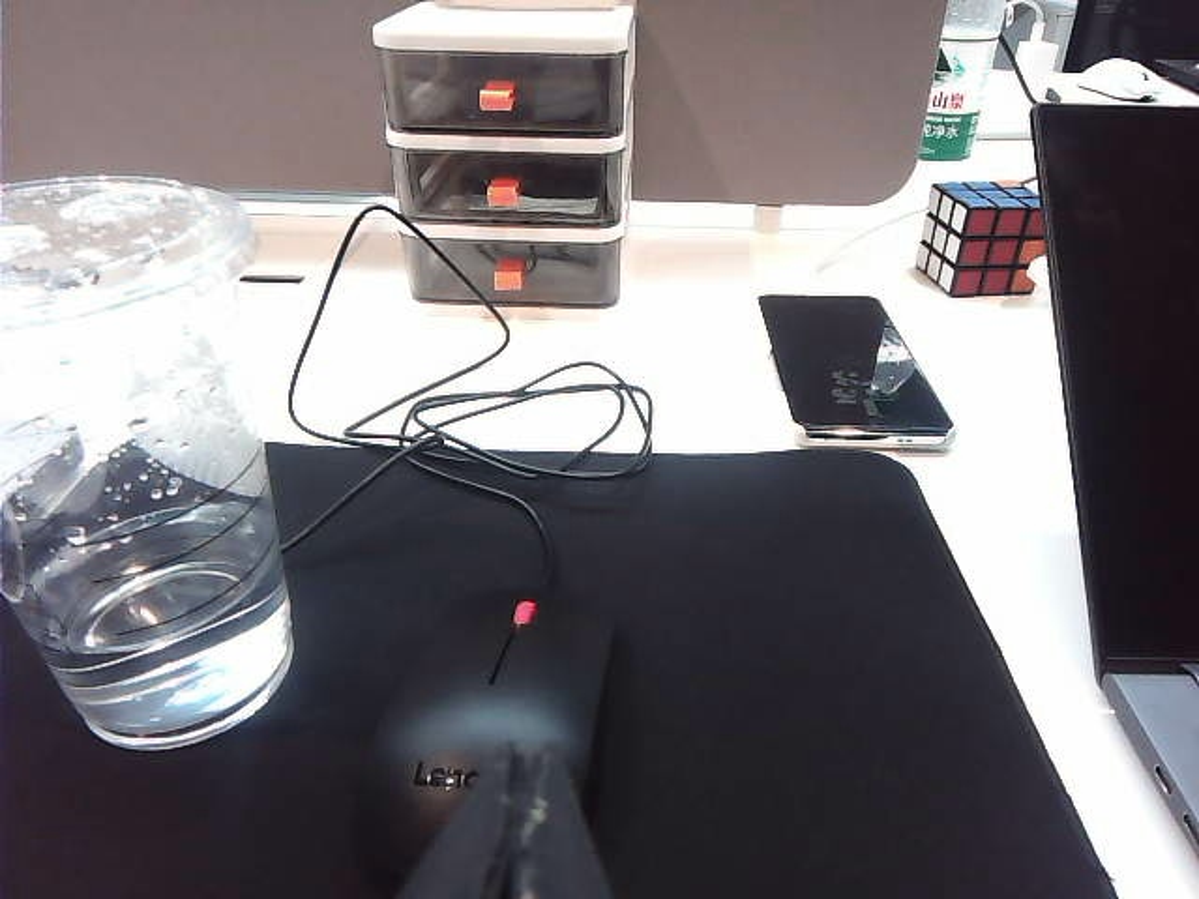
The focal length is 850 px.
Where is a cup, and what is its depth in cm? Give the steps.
Pixel: (143, 585)
Opposite edges: (104, 179), (159, 747)
Size in the image = sqrt((159 - 104)^2 + (747 - 179)^2) = 571 px
Actual size ≈ 15.9 cm
Depth = focal length * actual size / size in the image = 850 * 15.9 / 571 = 23.7 cm
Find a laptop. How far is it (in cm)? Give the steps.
Pixel: (1117, 167)
Opposite edges: (1115, 105), (1115, 710)
Size in the image = 710 - 105 = 605 px
Actual size ≈ 18.9 cm
Depth = focal length * actual size / size in the image = 850 * 18.9 / 605 = 26.6 cm
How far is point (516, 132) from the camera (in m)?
0.463
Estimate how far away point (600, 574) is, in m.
0.318
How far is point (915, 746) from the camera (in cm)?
25.6
